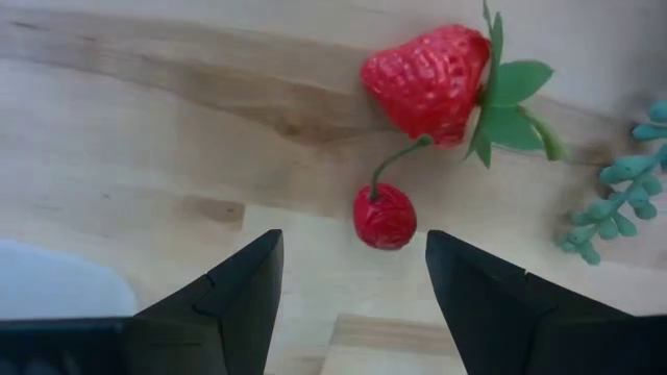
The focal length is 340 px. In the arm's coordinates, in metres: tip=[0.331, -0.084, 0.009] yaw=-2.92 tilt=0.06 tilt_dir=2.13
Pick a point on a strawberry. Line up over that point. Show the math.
Strawberry: at (429, 84)
Where the gripper would land: (364, 241)
Gap right in the picture: about 0.012 m
Gap up in the picture: about 0.051 m
Picture right, in the arm's axes = (cos(yaw), sin(yaw)) = (cos(-2.92), sin(-2.92)) = (-0.976, -0.220)
Picture up, in the arm's axes = (-sin(yaw), cos(yaw)) = (0.220, -0.976)
Move = gap right * picture right + gap up * picture up = 0.012 * (-0.976, -0.220) + 0.051 * (0.220, -0.976) = (0.000, -0.052) m
Target = tip + move = (0.331, -0.084) + (0.000, -0.052) = (0.331, -0.136) m
Distance to move = sqrt(0.000^2 + (-0.052)^2) = 0.052 m
Lined up already (within 0.02 m)? 0.052 >= 0.02, so no
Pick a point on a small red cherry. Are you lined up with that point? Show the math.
Small red cherry: at (385, 217)
Where the gripper would land: (364, 241)
Gap right in the picture: about 0.006 m
Gap up in the picture: about 0.009 m
Picture right, in the arm's axes = (cos(yaw), sin(yaw)) = (cos(-2.92), sin(-2.92)) = (-0.976, -0.220)
Picture up, in the arm's axes = (-sin(yaw), cos(yaw)) = (0.220, -0.976)
Move = gap right * picture right + gap up * picture up = 0.006 * (-0.976, -0.220) + 0.009 * (0.220, -0.976) = (-0.004, -0.010) m
Target = tip + move = (0.331, -0.084) + (-0.004, -0.010) = (0.327, -0.094) m
Distance to move = sqrt((-0.004)^2 + (-0.010)^2) = 0.011 m
Lined up (within 0.02 m)? 0.011 < 0.02, so yes
